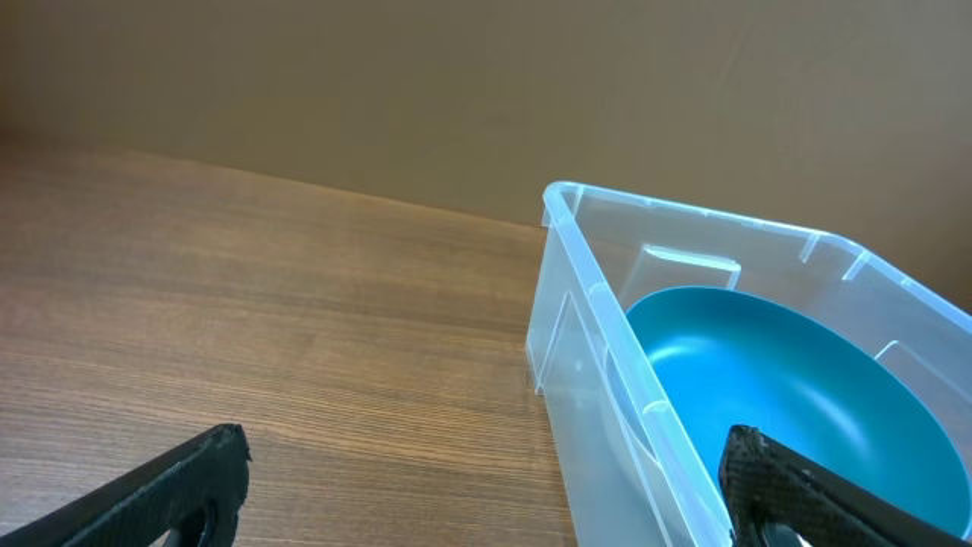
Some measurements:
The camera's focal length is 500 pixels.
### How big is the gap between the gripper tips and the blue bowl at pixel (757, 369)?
34.2 centimeters

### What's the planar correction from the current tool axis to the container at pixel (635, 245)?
right by 11.9 centimeters; down by 8.1 centimeters

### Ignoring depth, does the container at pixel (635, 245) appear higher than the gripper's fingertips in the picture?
yes

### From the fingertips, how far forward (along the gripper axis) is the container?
29.6 centimeters

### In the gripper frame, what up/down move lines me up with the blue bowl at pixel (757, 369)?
down by 15.4 centimeters

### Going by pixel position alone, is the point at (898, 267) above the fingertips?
yes

